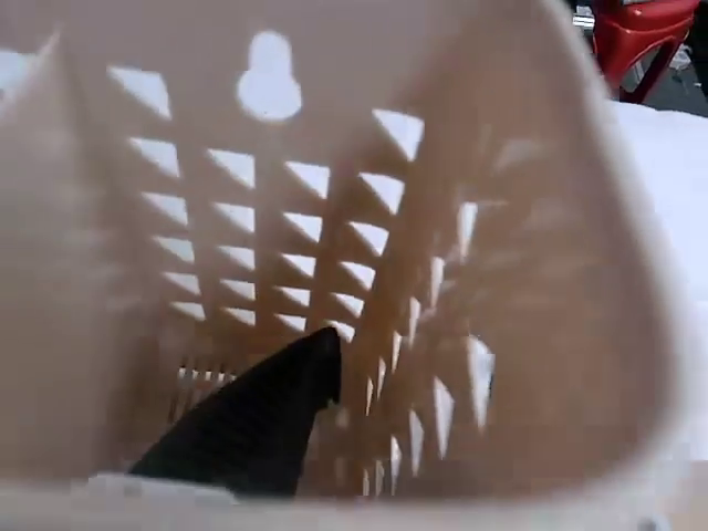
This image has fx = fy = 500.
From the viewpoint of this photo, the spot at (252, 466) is 3.4 inches away.
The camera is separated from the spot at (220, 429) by 3.7 inches.
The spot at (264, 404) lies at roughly 4.0 inches from the camera.
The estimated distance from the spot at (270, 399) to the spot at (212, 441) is 0.6 inches.
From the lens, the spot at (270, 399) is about 4.1 inches away.
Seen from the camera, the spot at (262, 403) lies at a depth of 4.0 inches.
